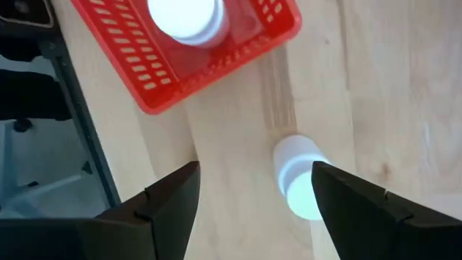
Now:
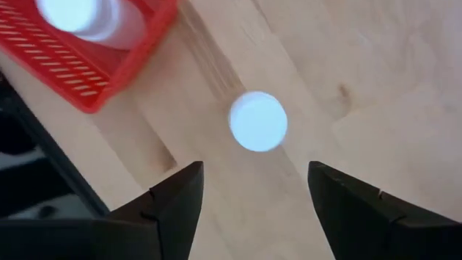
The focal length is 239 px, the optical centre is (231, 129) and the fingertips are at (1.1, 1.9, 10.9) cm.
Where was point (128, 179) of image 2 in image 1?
[150, 175]
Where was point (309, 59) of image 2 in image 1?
[368, 127]
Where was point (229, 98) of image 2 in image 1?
[279, 135]
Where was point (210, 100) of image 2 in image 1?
[260, 130]
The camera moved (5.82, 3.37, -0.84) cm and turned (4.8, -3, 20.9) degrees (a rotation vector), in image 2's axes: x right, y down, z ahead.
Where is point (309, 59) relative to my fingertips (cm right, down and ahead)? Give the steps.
Same point in image 1: (368, 127)
Lens distortion: small
Corrected for the turn = (368, 127) rotated by (-4.8, 3, -20.9) degrees = (378, 94)
Disparity in x = 378 - 309 = 69 px
Pixels from centre = 378 - 231 = 147 px
Depth = (focal length * move right - pixels from centre * move ahead) / disparity = (239 * 5.82 - 147 * (-0.84)) / 69 = (1390.98 - (-123.48)) / 69 = 1514.46 / 69 = 21.9 cm
Right of the camera = (x - centre x) * depth / focal length = (309 - 231) * 21.9 / 239 = 7.1 cm
Down from the camera = (y - centre y) * depth / focal length = (59 - 129) * 21.9 / 239 = -6.4 cm
From the fingertips = (right, down, depth) - fingertips = (7.1, -6.4, 21.9) - (1.1, 1.9, 10.9) = (6.0, -8.3, 11.0) cm
Between the fingers? no
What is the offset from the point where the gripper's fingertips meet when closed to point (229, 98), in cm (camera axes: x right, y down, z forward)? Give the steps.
Same point in image 1: (279, 135)
Lens distortion: small
Corrected for the turn = (279, 135) rotated by (-4.8, 3, -20.9) degrees = (295, 135)
Disparity in x = 295 - 229 = 66 px
Pixels from centre = 295 - 231 = 64 px
Depth = (focal length * move right - pixels from centre * move ahead) / disparity = (239 * 5.82 - 64 * (-0.84)) / 66 = (1390.98 - (-53.76)) / 66 = 1444.74 / 66 = 21.9 cm
Right of the camera = (x - centre x) * depth / focal length = (229 - 231) * 21.9 / 239 = -0.2 cm
Down from the camera = (y - centre y) * depth / focal length = (98 - 129) * 21.9 / 239 = -2.8 cm
From the fingertips = (right, down, depth) - fingertips = (-0.2, -2.8, 21.9) - (1.1, 1.9, 10.9) = (-1.3, -4.7, 11.0) cm
Between the fingers? no
